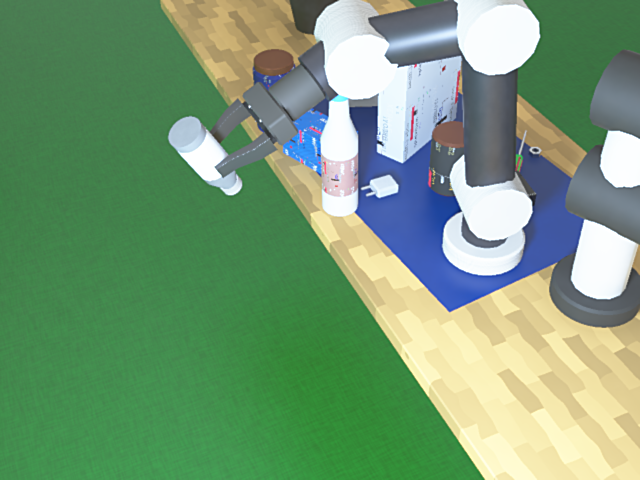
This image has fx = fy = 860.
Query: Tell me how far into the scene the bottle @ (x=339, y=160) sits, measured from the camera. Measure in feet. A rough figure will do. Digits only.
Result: 4
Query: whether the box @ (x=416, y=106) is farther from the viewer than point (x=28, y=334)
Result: no
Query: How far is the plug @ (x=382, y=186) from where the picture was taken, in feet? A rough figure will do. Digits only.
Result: 5
